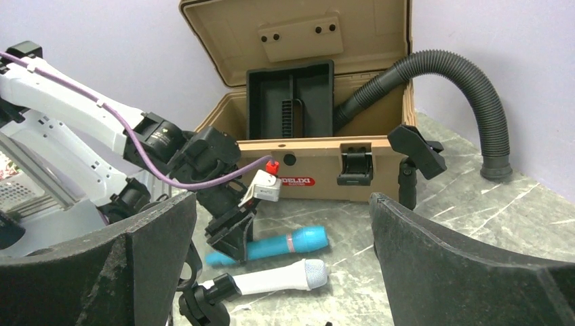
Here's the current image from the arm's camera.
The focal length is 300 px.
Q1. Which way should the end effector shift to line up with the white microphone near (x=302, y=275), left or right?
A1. right

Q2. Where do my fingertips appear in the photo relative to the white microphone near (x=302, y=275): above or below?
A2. above

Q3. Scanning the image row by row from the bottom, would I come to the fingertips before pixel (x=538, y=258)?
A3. no

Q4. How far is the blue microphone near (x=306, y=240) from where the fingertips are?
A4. roughly 39.3 cm

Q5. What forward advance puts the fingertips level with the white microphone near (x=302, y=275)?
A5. roughly 8.1 cm

